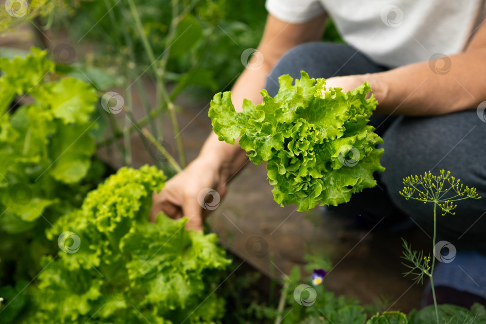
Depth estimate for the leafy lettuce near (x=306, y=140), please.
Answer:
I'd estimate 75.8 cm.
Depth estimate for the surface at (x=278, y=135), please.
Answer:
I'd estimate 76.4 cm.
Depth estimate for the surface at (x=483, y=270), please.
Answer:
I'd estimate 106.9 cm.
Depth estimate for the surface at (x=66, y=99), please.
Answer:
I'd estimate 109.5 cm.
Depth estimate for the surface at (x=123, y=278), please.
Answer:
I'd estimate 100.6 cm.
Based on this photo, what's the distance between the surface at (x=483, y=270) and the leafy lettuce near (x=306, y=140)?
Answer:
Around 51.1 cm.
